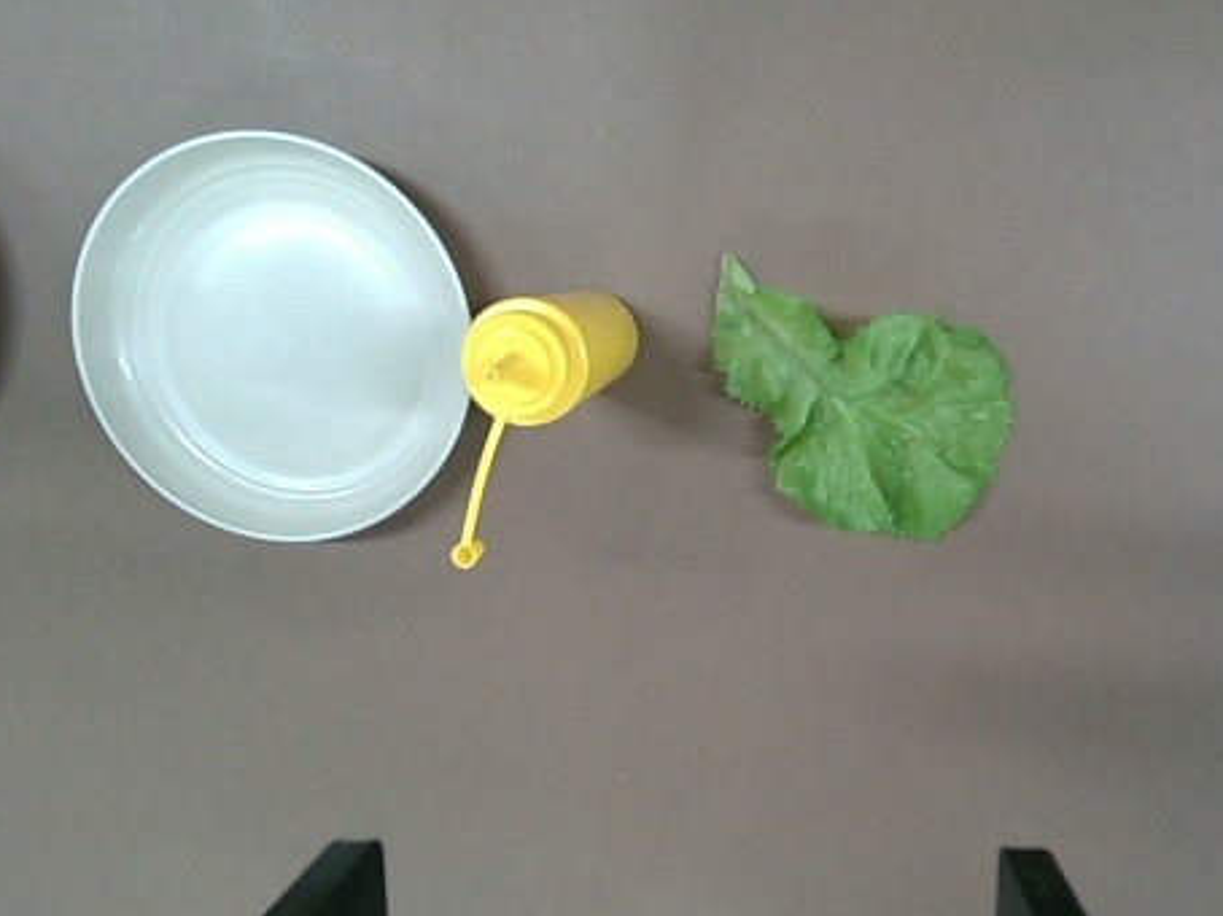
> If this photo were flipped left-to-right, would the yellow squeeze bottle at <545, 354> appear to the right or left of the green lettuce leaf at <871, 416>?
Right
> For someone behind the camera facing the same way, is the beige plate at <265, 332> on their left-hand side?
Yes
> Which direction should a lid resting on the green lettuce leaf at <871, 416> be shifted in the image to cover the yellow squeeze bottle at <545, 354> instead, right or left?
Left
